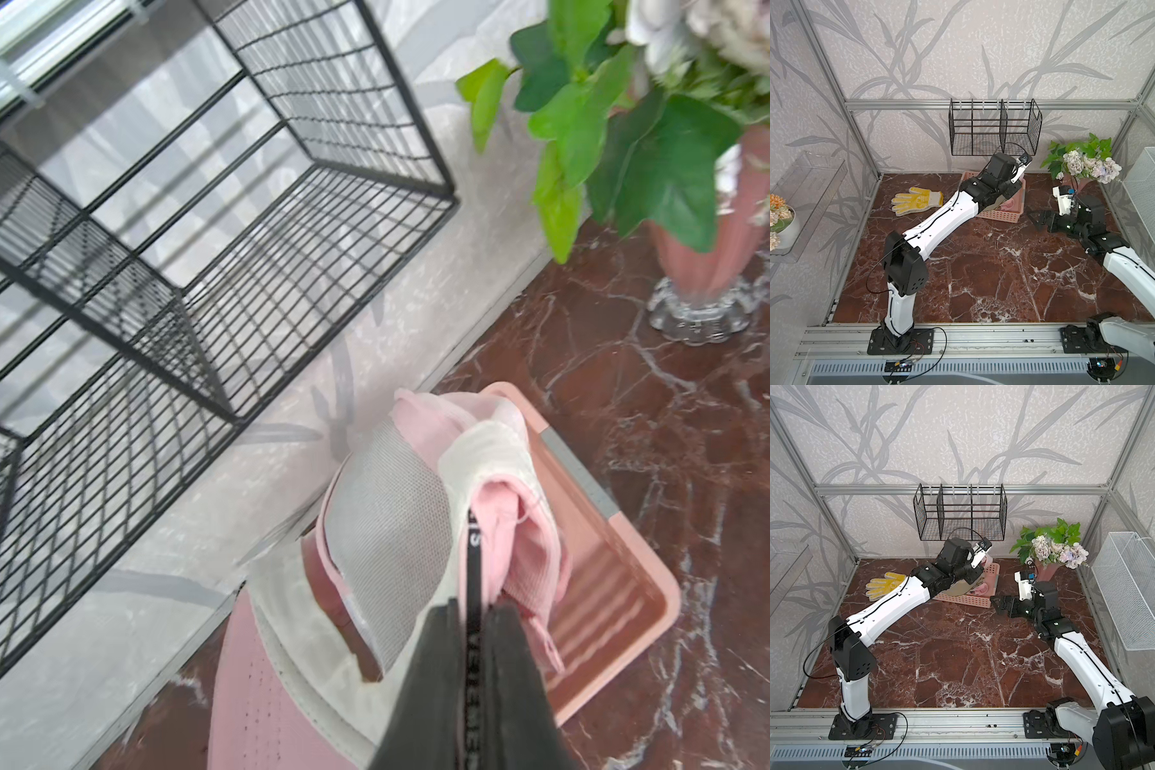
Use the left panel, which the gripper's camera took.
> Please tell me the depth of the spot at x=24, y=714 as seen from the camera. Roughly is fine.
49 centimeters
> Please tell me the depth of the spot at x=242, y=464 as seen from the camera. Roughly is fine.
48 centimeters
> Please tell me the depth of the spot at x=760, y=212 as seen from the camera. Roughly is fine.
18 centimeters
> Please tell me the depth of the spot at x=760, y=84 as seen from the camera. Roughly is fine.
16 centimeters
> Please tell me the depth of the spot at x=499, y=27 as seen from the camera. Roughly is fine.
39 centimeters
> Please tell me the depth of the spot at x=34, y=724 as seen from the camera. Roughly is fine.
50 centimeters
